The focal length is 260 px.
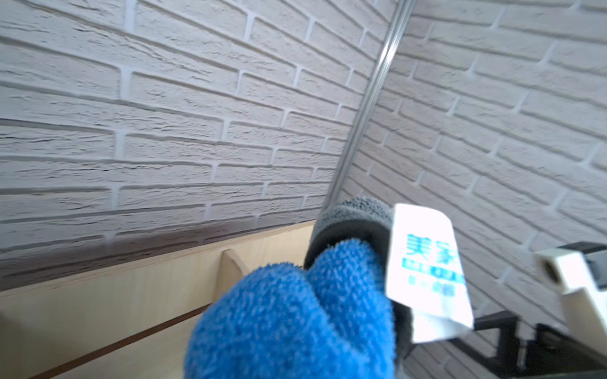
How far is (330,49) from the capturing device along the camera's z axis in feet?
2.014

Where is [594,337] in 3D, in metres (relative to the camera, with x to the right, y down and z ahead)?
(0.252, 0.120, 0.205)

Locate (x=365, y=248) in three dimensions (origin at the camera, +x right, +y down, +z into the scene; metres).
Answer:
(0.018, 0.016, 0.074)

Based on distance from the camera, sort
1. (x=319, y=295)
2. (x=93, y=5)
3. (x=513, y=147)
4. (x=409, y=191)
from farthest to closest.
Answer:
(x=409, y=191) > (x=513, y=147) > (x=93, y=5) > (x=319, y=295)

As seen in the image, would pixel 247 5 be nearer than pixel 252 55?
Yes

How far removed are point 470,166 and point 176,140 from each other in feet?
2.160

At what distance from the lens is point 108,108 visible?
1.359 ft

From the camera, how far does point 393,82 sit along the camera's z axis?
0.755 meters

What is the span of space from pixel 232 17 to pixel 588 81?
67.7 cm

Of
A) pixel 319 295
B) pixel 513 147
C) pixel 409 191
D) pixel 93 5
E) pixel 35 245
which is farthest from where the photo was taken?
pixel 409 191

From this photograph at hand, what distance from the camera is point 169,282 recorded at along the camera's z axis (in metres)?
0.291

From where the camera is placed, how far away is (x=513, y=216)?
542mm

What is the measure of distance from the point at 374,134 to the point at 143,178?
623 millimetres

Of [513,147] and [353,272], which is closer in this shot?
[353,272]

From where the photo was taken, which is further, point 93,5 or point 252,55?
point 252,55

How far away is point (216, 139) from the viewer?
549mm

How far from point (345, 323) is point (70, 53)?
18.86 inches

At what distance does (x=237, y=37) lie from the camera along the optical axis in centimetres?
47.5

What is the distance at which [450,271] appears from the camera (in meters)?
0.069

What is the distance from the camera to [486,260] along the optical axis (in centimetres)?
58.4

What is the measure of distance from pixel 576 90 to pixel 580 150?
0.112m

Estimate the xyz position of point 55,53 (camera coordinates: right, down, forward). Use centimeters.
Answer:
(-31.6, -16.4, 35.5)

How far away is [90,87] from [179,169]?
18.3cm
